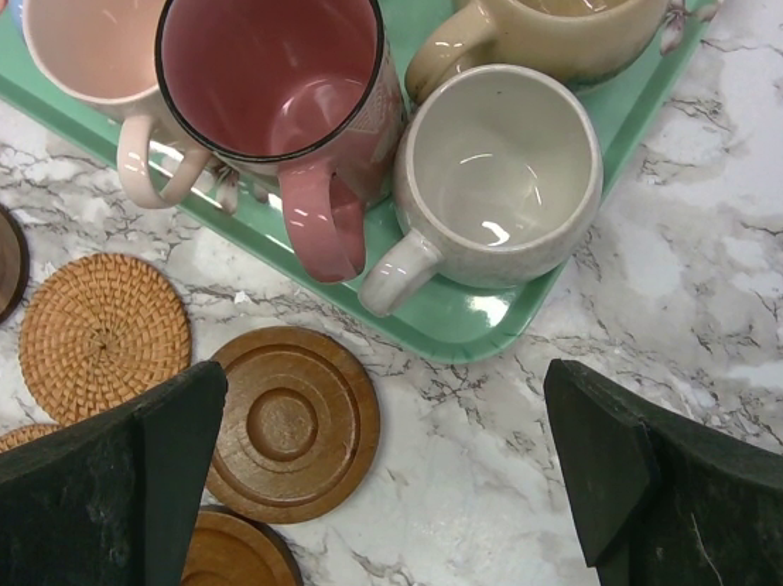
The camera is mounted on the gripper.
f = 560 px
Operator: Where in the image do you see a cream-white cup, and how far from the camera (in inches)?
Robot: (499,172), 12.0in
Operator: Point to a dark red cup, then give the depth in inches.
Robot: (273,60), 10.5in
